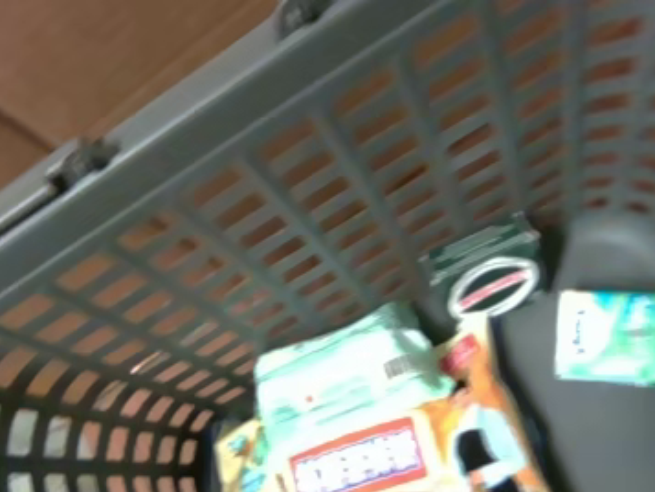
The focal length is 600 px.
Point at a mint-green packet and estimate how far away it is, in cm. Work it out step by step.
Position in the image: (628, 331)
Opposite edges: (628, 382), (631, 293)
Size in the image = sqrt((631 - 628)^2 + (382 - 293)^2) = 89 px
True size: about 5.3 cm
Depth = focal length * true size / size in the image = 600 * 5.3 / 89 = 35.7 cm
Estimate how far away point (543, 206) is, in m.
0.359
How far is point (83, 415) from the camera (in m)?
0.352
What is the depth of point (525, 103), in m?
0.273
